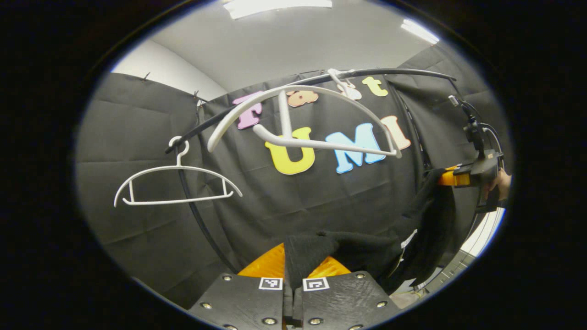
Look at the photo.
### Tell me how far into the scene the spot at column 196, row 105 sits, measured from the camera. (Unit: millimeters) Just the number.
1029

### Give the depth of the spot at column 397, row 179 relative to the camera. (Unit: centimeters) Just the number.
71.7

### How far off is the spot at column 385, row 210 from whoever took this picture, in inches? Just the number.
27.8

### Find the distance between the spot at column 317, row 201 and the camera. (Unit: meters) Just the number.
0.775

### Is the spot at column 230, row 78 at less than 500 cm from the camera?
Yep.

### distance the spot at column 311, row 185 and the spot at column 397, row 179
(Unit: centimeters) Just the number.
53.7

